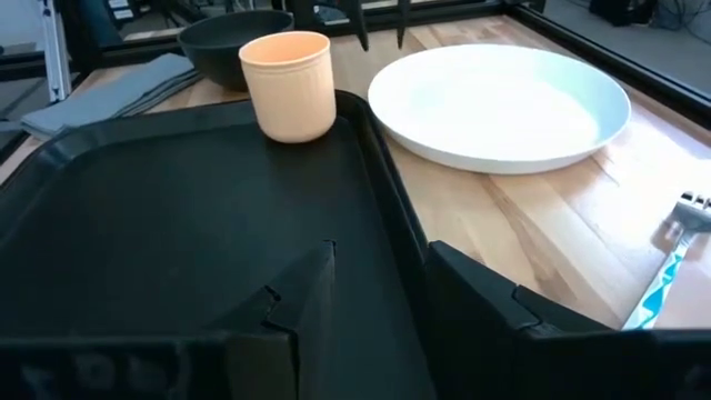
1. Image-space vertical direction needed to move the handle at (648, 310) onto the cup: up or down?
up
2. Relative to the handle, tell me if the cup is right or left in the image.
left
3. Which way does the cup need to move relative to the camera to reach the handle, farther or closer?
closer
